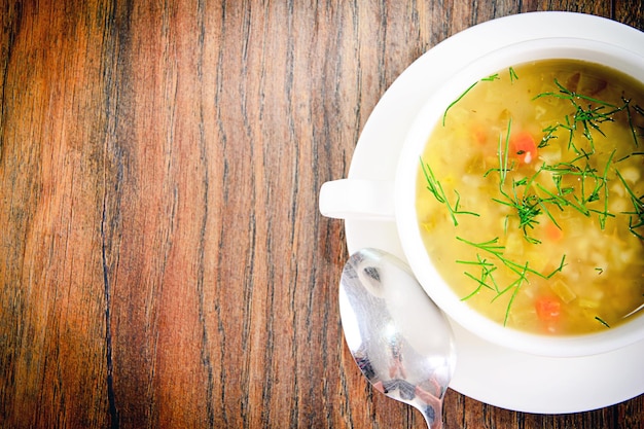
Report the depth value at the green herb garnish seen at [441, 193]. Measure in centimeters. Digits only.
39.0
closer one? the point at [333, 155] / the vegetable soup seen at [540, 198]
vegetable soup seen at [540, 198]
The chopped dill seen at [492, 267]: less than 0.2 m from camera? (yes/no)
No.
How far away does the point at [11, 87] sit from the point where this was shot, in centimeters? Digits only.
48.8
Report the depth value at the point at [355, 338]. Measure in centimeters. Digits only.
43.0
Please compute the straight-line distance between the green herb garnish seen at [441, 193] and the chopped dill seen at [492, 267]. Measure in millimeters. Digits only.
37
